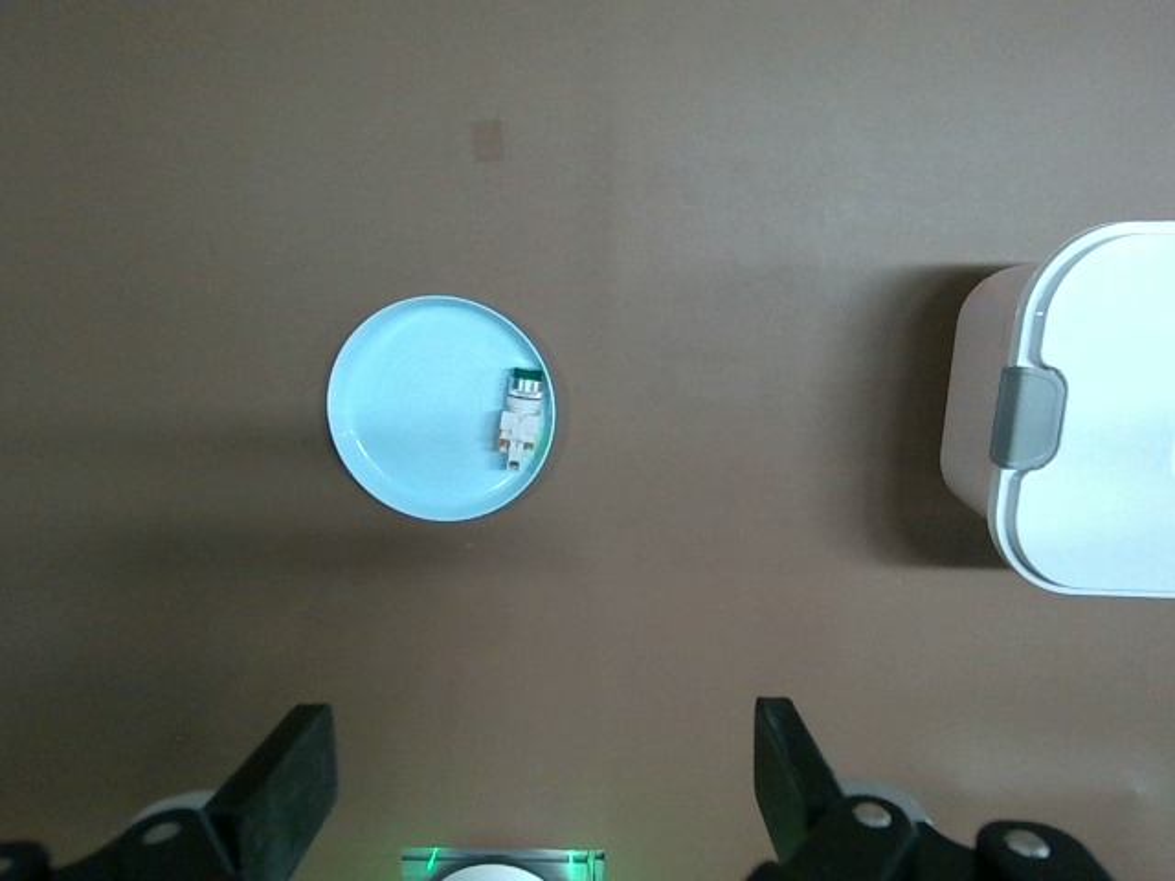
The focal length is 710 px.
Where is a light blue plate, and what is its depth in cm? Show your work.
Location: (423, 371)
Edge pixels: (327, 408), (555, 408)
Size in the image = 555 - 327 = 228 px
Physical size ~ 18.6 cm
Distance = focal length * physical size / size in the image = 710 * 18.6 / 228 = 57.9 cm
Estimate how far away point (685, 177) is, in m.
0.553
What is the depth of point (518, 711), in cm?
65.4
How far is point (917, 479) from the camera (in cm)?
60.6
